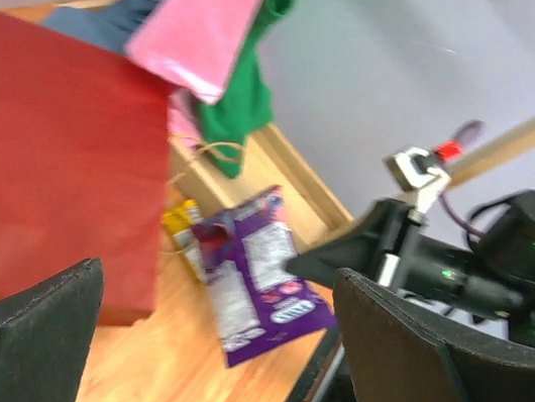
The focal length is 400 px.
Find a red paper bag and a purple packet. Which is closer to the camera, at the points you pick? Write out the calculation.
Red paper bag: at (28, 132), depth ≈ 35.4 cm
Purple packet: at (266, 308), depth ≈ 40.0 cm
Depths: 35.4 < 40.0
Answer: red paper bag
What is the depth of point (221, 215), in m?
0.453
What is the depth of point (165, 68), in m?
0.436
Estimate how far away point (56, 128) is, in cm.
36.7
